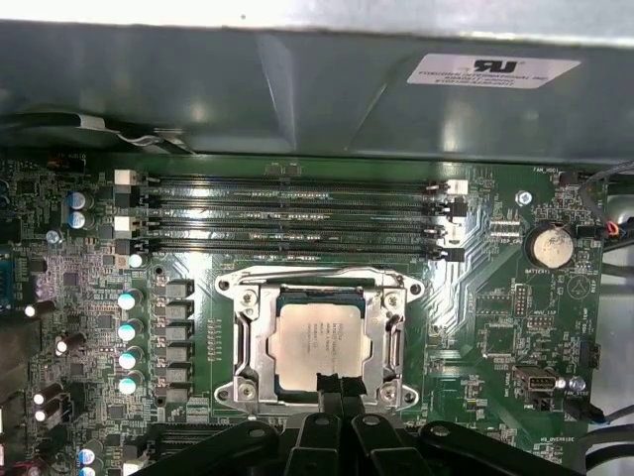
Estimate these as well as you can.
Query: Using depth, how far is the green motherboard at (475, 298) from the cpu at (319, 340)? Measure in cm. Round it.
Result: That's roughly 8 centimetres.
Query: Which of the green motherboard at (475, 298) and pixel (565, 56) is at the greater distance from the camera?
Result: The green motherboard at (475, 298), I'd say.
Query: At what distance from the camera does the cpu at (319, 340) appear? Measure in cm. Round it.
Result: Maybe 19 centimetres.
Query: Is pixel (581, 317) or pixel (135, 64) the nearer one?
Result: Pixel (135, 64) is nearer the lens.
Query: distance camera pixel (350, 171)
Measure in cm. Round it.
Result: About 19 centimetres from the camera.
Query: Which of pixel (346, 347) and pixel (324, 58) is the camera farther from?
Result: Pixel (346, 347) is further.
